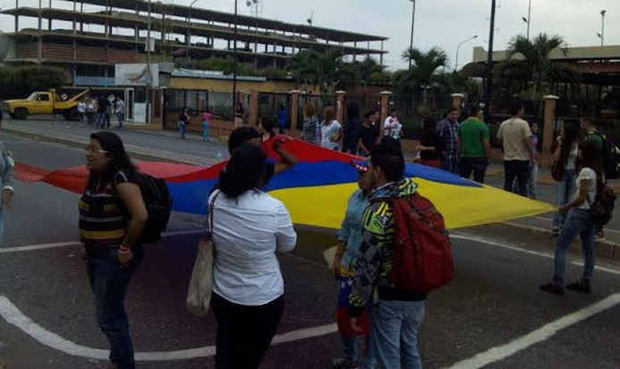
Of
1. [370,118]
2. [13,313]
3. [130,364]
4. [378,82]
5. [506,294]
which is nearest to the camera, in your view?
[130,364]

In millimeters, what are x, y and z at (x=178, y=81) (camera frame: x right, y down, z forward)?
(-10161, -7922, 50531)

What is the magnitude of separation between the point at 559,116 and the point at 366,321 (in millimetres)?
20608

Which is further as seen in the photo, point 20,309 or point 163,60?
point 163,60

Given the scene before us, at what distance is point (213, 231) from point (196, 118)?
121 ft

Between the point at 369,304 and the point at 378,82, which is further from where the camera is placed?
the point at 378,82

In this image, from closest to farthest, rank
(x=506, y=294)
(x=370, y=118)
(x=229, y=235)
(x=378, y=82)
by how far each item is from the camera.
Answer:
(x=229, y=235) < (x=506, y=294) < (x=370, y=118) < (x=378, y=82)

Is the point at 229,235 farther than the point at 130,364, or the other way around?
the point at 130,364

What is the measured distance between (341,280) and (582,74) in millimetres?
30245

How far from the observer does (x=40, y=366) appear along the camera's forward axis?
452 centimetres

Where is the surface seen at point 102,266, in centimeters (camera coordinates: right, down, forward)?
(-125, 49, 393)

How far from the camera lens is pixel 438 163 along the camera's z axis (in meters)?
10.2

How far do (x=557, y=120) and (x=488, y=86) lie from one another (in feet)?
8.73

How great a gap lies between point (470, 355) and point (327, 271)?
2624mm

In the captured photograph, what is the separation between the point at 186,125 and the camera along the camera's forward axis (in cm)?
3772

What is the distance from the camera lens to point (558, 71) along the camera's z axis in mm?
27609

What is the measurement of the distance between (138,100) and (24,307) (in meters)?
42.1

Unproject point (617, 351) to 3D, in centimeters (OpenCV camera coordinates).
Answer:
(243, 132, 517)

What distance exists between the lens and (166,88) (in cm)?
4284

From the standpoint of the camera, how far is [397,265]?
326cm

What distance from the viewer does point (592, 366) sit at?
4840 millimetres

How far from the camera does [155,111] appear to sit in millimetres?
44750

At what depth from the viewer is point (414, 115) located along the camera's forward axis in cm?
2628
